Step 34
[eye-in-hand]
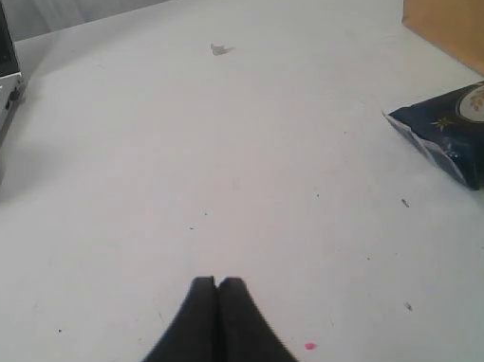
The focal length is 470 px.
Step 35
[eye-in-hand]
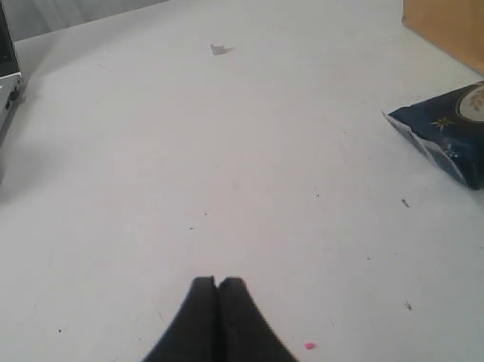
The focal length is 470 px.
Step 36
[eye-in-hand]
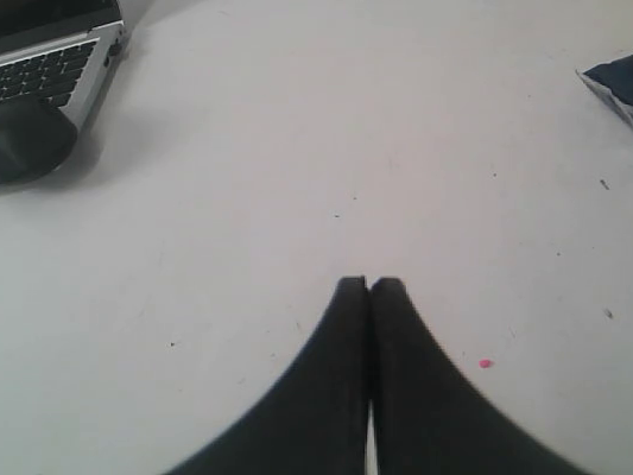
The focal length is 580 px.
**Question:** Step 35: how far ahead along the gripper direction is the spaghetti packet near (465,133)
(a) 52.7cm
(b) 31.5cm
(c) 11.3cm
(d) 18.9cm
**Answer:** (d)

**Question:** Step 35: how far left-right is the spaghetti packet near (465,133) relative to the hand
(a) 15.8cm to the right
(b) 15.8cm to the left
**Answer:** (a)

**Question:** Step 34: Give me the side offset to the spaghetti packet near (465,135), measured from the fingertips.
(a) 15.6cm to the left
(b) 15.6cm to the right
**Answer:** (b)

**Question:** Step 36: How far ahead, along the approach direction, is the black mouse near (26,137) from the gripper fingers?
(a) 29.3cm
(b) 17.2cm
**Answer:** (a)

